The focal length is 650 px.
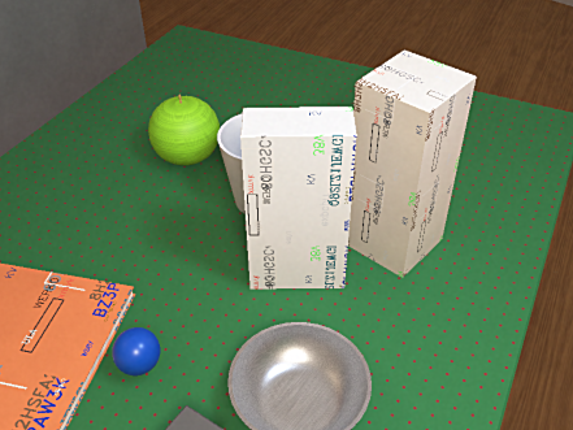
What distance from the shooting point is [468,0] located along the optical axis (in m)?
2.540

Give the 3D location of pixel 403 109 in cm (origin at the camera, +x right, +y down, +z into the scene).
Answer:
(9.3, -8.4, 51.9)

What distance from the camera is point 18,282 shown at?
2.011ft

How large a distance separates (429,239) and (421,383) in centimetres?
15.2

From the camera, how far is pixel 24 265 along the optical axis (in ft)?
2.114

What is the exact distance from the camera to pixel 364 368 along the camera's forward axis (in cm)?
51.7

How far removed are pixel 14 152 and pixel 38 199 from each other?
104 millimetres

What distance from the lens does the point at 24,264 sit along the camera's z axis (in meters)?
0.646

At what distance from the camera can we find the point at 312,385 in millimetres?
538

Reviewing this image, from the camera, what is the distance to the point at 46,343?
0.560 m

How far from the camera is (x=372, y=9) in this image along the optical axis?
8.172 feet

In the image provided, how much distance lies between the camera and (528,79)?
2094 millimetres

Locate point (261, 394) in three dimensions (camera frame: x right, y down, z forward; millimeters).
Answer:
(-20, 146, 531)

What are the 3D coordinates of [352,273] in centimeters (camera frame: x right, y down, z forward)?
(6.5, 5.7, 63.5)
